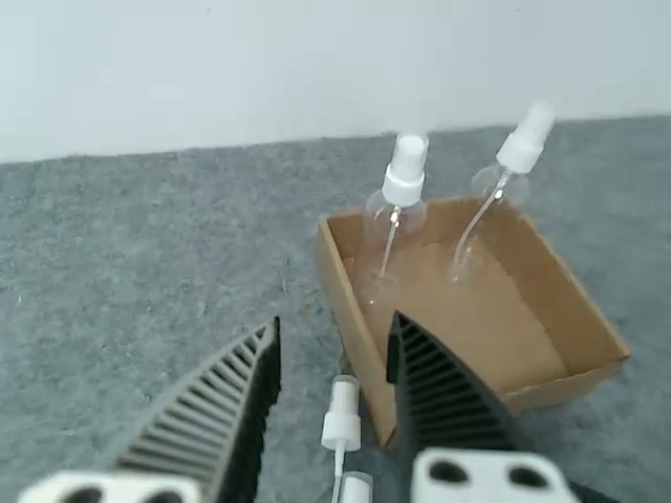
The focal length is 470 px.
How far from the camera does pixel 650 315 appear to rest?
12.72 inches

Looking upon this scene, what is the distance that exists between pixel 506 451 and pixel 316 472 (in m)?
0.204

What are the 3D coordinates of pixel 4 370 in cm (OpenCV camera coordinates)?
(-19.7, 6.9, 28.3)

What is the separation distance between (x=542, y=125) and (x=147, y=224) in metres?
0.270

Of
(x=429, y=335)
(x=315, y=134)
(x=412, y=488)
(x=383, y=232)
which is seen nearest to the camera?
(x=412, y=488)

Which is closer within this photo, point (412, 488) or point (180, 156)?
point (412, 488)

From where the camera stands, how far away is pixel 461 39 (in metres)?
0.408

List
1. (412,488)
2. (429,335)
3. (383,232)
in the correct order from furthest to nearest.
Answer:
(383,232)
(429,335)
(412,488)

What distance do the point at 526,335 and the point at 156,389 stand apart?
0.776 feet

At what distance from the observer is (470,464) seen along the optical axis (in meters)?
0.073

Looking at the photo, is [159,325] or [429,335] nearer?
[429,335]

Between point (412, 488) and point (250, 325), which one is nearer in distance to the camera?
point (412, 488)

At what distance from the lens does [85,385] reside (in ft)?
0.920

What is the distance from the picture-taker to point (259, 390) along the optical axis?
4.07 inches

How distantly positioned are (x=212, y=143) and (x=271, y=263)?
15.1cm

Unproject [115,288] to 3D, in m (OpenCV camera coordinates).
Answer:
(-0.146, 0.022, 0.316)

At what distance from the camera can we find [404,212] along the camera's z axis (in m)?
0.275

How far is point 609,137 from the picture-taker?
1.424 feet

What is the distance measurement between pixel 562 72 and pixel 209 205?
0.350 meters

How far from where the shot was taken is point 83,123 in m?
0.394

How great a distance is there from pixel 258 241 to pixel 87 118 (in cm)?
18.8

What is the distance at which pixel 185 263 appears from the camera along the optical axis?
1.082 ft

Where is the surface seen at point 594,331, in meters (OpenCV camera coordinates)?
(0.151, 0.044, 0.276)
